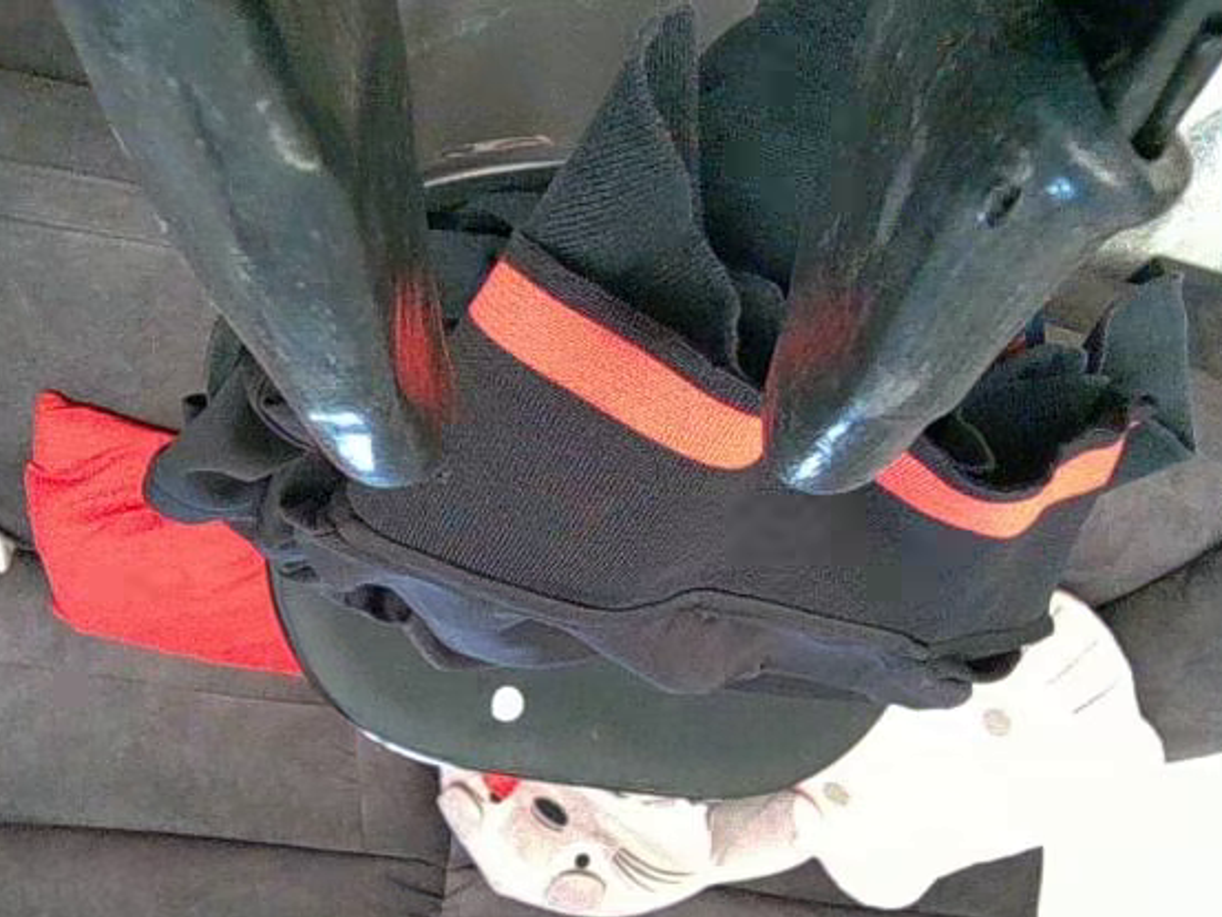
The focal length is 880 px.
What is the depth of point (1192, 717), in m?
0.94
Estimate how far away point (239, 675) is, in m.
1.01
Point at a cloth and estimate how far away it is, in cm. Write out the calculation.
Position in the image: (940, 794)
Edges: (495, 888), (1137, 705)
Size in pixels = √((1137 - 495)² + (888 - 705)²) = 668 px
Real size ≈ 73.4 cm
Distance from the camera = focal length × real size / size in pixels = 880 × 73.4 / 668 = 96.7 cm
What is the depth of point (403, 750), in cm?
54.0
